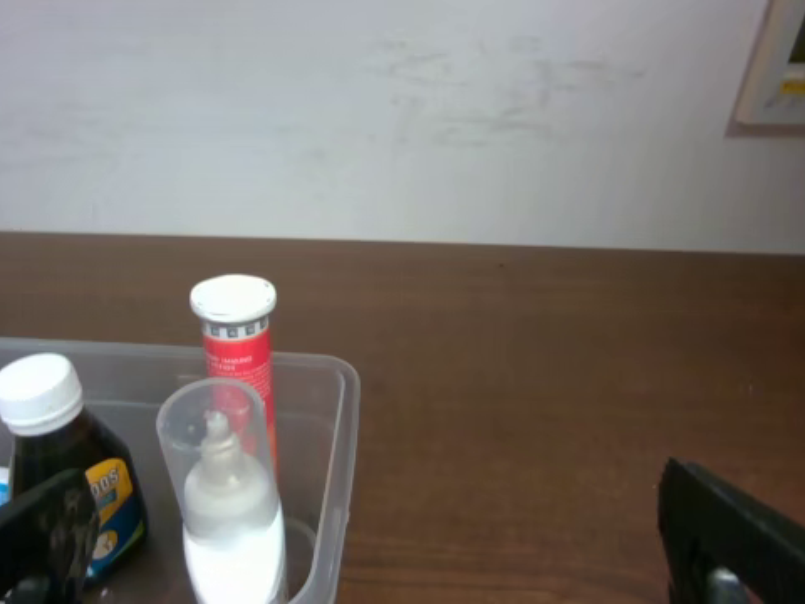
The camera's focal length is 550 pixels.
(1) What is the separation between the fingertips and the white bottle?
Solution: 7.8 centimeters
